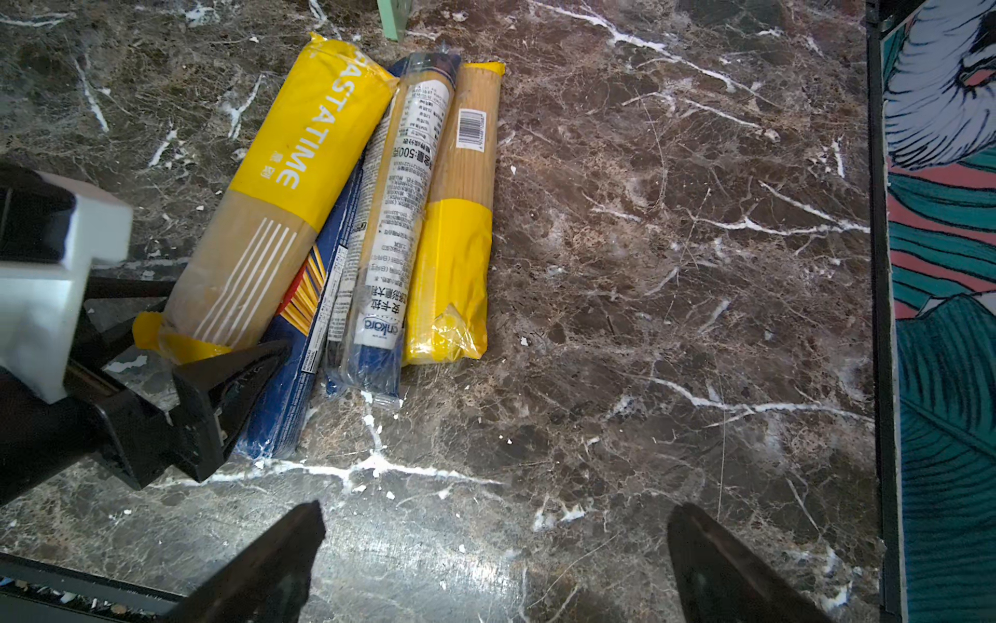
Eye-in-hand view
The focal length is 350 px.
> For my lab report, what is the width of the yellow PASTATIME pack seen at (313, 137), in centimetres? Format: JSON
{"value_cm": 7.9}
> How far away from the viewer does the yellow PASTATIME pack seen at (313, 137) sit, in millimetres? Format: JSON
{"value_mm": 264}
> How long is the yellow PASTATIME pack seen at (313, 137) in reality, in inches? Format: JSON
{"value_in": 5.6}
